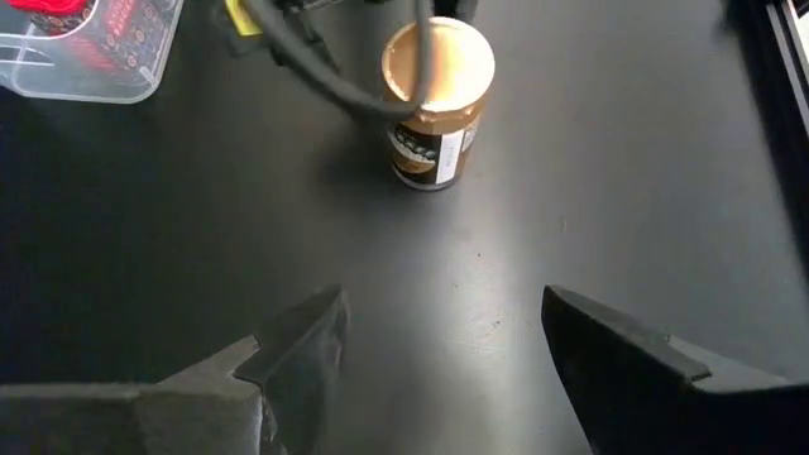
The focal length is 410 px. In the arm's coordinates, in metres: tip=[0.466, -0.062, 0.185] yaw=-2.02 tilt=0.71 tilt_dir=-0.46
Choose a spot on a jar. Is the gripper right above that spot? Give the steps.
Jar: pixel (435, 103)
Where the gripper would land: (424, 347)
Offset right in the image ≈ 0.001 m
Offset up in the image ≈ 0.108 m
Image right, in the arm's axes = (cos(yaw), sin(yaw)) = (cos(-2.02), sin(-2.02)) = (-0.434, -0.901)
Image up, in the arm's axes = (-sin(yaw), cos(yaw)) = (0.901, -0.434)
Move = offset right × image right + offset up × image up = 0.001 × (-0.434, -0.901) + 0.108 × (0.901, -0.434) = (0.097, -0.048) m
Goal = tip + move = (0.466, -0.062) + (0.097, -0.048) = (0.563, -0.110) m
Distance to move = √(0.097² + (-0.048)²) = 0.108 m
Lined up (within 0.02 m)? 0.108 ≥ 0.02, so no
